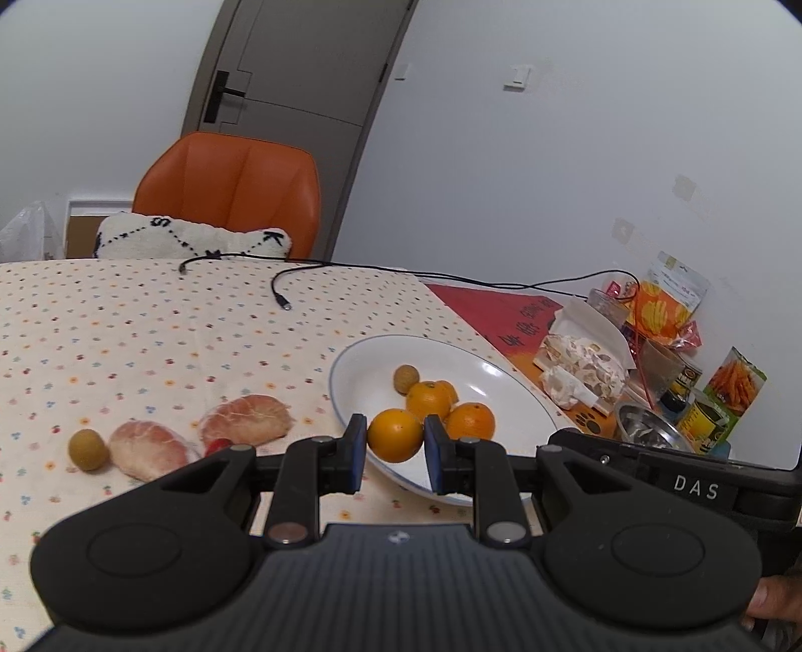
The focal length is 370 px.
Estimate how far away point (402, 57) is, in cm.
145.0
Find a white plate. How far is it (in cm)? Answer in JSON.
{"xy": [360, 381], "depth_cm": 32.0}
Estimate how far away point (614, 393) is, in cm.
43.7
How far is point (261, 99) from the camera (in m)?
1.318
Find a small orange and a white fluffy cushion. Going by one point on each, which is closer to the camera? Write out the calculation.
Small orange: at (427, 397), depth ~ 30.7 cm
White fluffy cushion: at (124, 234), depth ~ 63.5 cm
Compare the depths: 30.7 < 63.5
Answer: small orange
